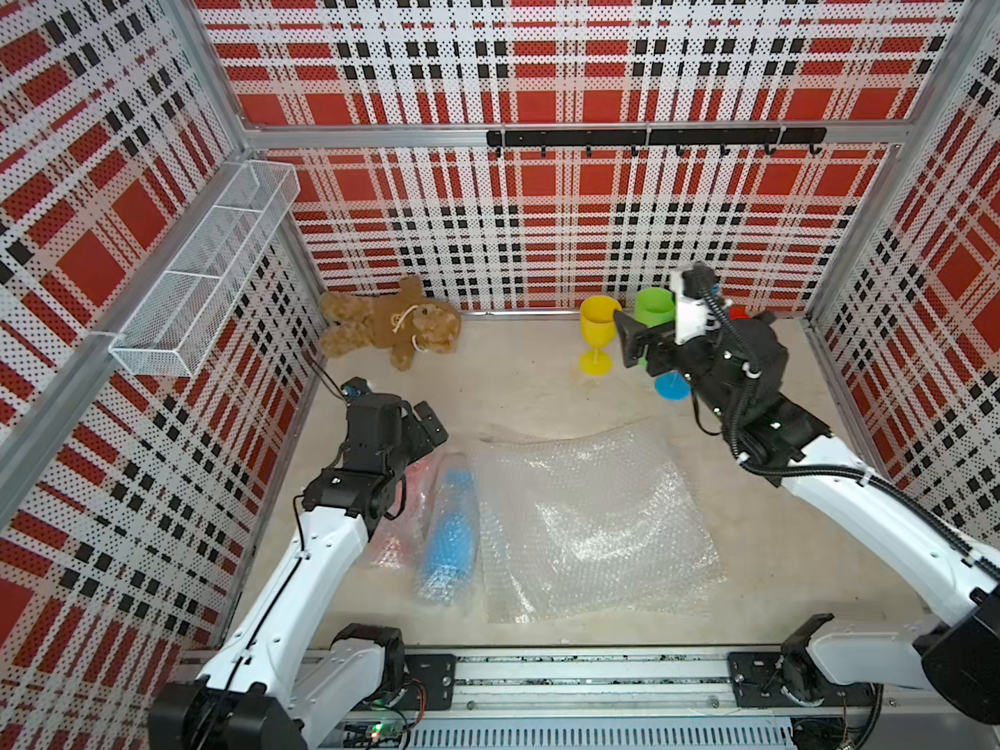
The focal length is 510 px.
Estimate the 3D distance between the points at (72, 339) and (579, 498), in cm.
73.5
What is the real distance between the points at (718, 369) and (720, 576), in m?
0.428
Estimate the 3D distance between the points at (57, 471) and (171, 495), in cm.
18.3
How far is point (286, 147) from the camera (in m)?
0.938
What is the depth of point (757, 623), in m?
0.830
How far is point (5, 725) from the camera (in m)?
0.526
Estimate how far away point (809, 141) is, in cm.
90.0
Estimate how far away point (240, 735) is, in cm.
37.5
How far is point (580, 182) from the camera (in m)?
1.023
